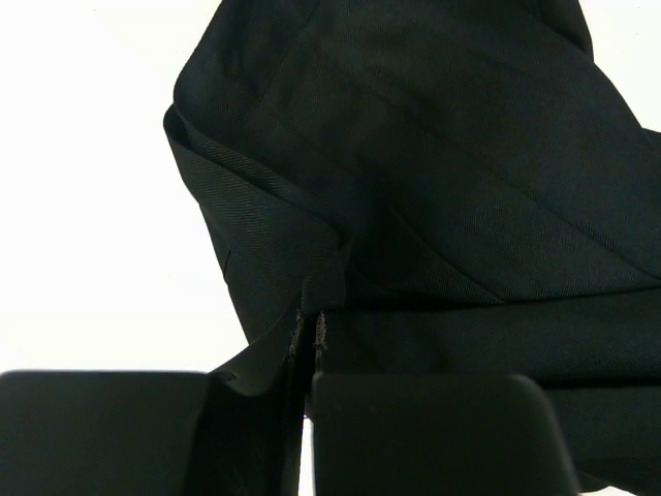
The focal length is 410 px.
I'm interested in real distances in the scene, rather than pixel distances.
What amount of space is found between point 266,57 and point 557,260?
0.200 metres

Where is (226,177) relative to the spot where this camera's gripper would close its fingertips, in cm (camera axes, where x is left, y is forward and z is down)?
(4.9, 6.4, -5.6)

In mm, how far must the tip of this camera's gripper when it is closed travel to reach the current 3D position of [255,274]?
80

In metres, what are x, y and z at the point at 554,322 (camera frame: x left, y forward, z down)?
(-0.125, 0.225, 0.040)

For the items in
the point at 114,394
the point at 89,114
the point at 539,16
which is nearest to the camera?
the point at 114,394

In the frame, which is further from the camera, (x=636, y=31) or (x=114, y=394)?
(x=636, y=31)

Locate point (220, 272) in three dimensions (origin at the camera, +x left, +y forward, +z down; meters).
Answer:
(0.071, 0.261, 0.013)

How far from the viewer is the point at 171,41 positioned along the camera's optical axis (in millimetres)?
233

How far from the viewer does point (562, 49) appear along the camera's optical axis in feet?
0.710

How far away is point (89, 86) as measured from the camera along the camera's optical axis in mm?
238

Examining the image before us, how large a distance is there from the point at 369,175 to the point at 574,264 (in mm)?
126

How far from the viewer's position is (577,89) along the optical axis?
0.220 m

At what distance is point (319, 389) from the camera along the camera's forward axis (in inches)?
1.32

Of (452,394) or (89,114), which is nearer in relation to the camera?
(452,394)

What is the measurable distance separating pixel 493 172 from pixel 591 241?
0.222 feet

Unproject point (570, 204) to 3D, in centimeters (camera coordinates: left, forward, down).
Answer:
(-13.4, 22.5, -2.7)

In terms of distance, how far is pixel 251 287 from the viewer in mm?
229

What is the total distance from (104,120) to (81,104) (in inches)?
0.63

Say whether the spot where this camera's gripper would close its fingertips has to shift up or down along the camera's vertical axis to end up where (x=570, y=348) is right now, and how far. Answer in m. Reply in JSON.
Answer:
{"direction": "down", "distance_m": 0.037}

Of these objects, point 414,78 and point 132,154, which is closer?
point 414,78

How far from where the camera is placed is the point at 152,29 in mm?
232

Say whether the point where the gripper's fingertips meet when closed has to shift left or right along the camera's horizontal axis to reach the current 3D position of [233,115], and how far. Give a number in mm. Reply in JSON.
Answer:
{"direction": "left", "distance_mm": 50}

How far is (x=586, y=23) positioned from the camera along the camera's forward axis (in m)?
0.221

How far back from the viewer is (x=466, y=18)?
0.704 feet

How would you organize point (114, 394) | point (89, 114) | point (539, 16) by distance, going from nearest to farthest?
1. point (114, 394)
2. point (539, 16)
3. point (89, 114)

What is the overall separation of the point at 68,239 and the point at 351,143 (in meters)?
0.189
